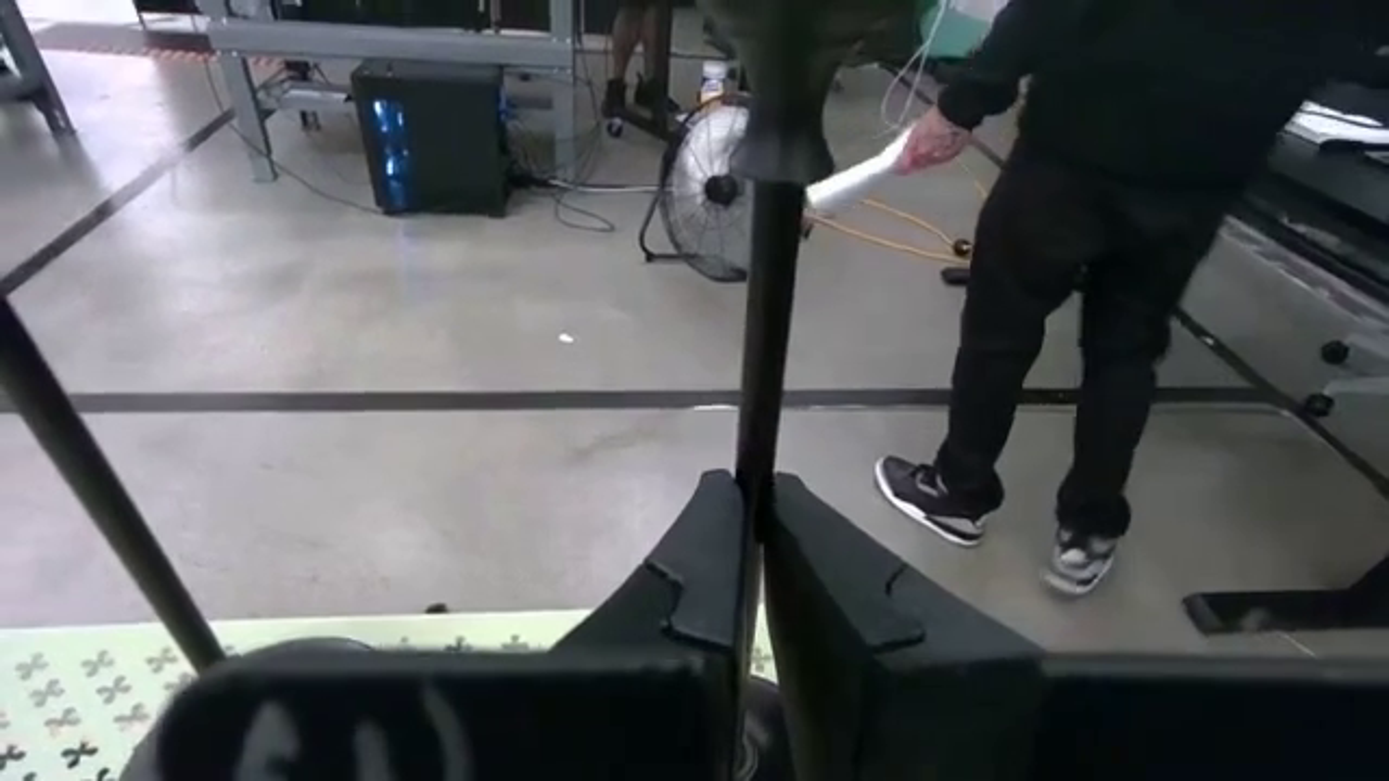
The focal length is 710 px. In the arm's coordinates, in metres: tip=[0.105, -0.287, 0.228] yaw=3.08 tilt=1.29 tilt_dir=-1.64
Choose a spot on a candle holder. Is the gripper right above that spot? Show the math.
Candle holder: pixel (756, 326)
Where the gripper would land: (758, 505)
Gap right in the image ~ -0.004 m
Gap up in the image ~ 0.000 m
Image right, in the arm's axes = (cos(yaw), sin(yaw)) = (cos(3.08), sin(3.08)) = (-0.998, 0.062)
Image up, in the arm's axes = (-sin(yaw), cos(yaw)) = (-0.062, -0.998)
Move = gap right * image right + gap up * image up = -0.004 * (-0.998, 0.062) + 0.000 * (-0.062, -0.998) = (0.004, 0.000) m
New position = tip + move = (0.105, -0.287) + (0.004, 0.000) = (0.109, -0.287) m
Length of the move = sqrt(0.004**2 + 0.000**2) = 0.004 m
Lined up (within 0.02 m)? 0.004 < 0.02, so yes
